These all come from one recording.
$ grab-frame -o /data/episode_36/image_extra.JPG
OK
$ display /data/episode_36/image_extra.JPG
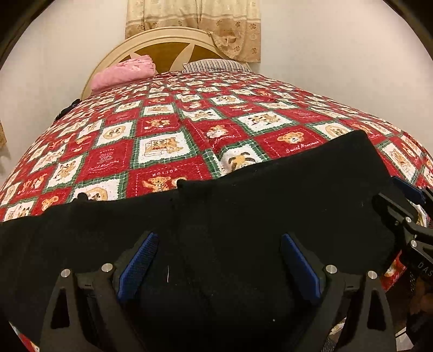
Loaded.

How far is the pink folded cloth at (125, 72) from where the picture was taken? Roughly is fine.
948 mm.
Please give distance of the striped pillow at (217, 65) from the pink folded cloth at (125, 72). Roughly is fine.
803 mm or so.
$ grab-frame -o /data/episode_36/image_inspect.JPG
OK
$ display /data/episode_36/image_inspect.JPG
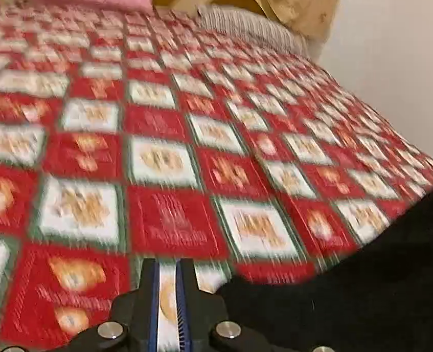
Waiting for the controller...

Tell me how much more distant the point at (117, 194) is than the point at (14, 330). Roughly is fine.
It's 148 mm deeper.
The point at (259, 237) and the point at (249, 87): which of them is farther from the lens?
The point at (249, 87).
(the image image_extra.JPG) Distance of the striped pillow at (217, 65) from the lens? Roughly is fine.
Roughly 1207 mm.
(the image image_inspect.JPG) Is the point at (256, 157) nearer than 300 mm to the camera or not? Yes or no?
no
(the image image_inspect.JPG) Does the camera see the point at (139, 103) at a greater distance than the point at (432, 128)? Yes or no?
no
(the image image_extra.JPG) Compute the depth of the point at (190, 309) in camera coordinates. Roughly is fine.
I'd say 72 mm.
